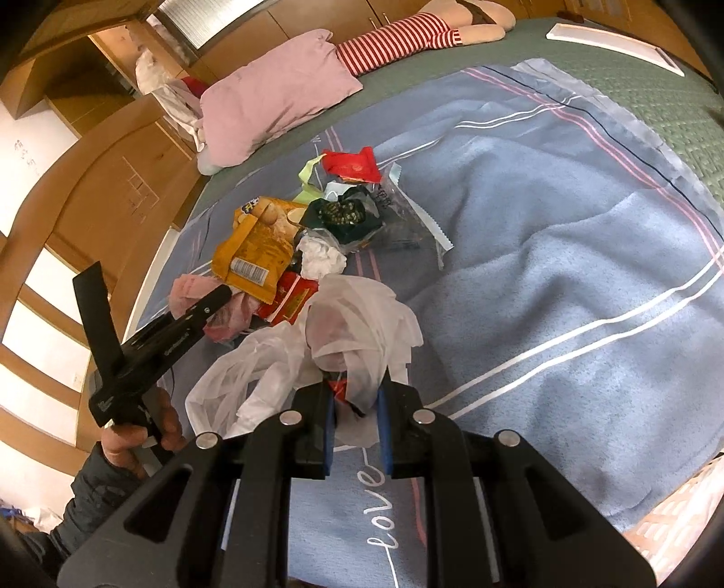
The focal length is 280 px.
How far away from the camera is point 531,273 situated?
0.18m

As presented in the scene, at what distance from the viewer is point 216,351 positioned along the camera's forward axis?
11.91 inches

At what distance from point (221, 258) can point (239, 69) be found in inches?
36.88

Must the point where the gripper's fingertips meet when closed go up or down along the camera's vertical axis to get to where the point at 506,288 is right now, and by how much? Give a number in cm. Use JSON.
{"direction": "up", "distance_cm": 4.0}

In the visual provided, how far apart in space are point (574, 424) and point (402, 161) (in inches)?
12.81

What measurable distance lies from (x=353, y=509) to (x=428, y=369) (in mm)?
115

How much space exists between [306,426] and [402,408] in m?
0.03

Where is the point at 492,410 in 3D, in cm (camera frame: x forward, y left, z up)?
(14.2, -7.9, -6.9)

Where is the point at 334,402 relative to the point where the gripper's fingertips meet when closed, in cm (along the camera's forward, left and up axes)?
(-4.1, 0.9, 0.0)

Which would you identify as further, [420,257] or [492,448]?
[420,257]

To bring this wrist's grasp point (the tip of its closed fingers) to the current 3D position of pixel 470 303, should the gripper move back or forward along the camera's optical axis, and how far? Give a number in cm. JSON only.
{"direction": "forward", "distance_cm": 6.1}

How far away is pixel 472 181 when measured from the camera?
24.8 centimetres

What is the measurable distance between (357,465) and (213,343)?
0.24 meters

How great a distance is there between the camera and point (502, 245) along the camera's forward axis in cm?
20.2

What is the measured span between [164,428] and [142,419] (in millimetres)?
27

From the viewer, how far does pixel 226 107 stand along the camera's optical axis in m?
0.64

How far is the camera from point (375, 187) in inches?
9.84

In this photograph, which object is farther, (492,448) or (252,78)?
(252,78)

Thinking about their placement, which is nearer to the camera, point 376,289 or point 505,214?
point 376,289

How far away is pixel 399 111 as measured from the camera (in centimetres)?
41.5

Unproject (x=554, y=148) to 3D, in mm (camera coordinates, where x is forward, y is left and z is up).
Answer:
(220, -215, 160)

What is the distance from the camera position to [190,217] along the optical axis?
0.70 metres

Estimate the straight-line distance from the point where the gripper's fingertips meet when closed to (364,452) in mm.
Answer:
87

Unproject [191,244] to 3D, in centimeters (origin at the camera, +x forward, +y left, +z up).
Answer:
(54.2, 37.8, 11.0)

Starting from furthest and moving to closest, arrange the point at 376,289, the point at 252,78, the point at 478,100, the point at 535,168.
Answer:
the point at 252,78 > the point at 478,100 > the point at 535,168 > the point at 376,289

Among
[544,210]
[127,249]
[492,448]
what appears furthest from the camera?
[127,249]

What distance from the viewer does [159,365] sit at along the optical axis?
15.6 cm
